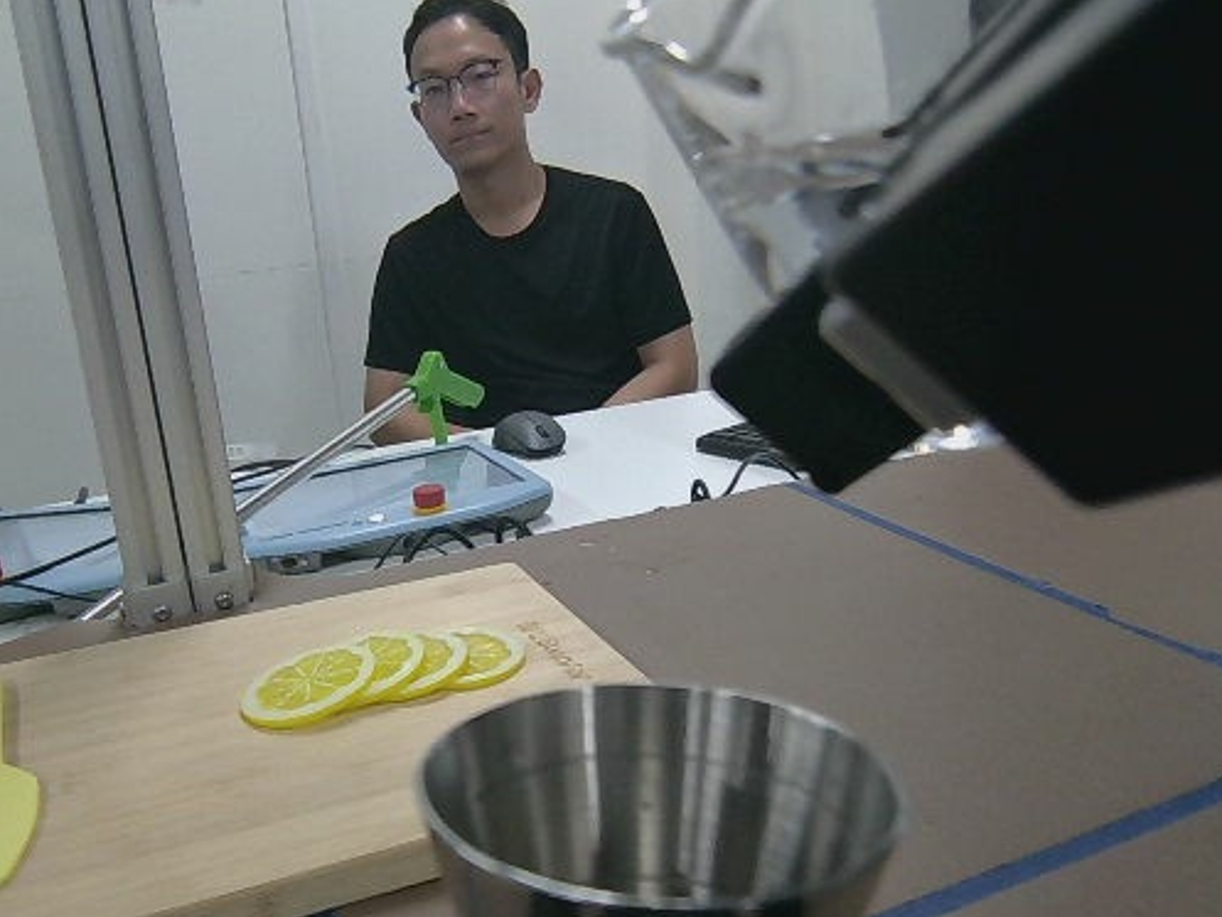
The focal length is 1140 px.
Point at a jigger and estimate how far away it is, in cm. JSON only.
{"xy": [660, 851], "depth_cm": 14.6}
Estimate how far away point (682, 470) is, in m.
1.201
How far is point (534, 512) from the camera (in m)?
1.062
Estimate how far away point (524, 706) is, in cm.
13.6
